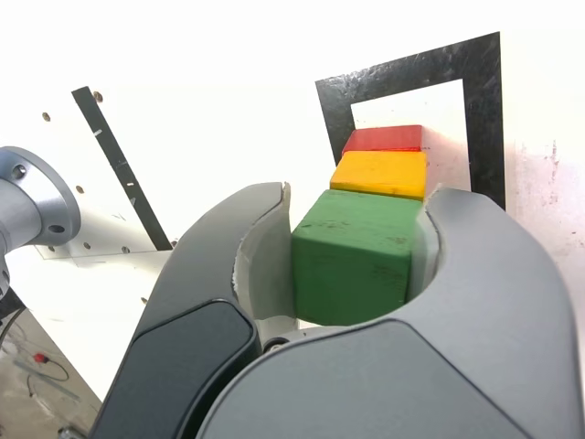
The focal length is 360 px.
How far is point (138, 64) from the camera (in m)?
0.245
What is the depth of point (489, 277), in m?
0.068
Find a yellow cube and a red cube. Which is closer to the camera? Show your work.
Yellow cube: pixel (379, 175), depth ≈ 15.6 cm
Red cube: pixel (384, 139), depth ≈ 19.6 cm
Depths: 15.6 < 19.6
Closer: yellow cube
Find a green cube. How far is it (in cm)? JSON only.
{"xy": [352, 257], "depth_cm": 11.0}
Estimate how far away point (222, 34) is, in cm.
21.6
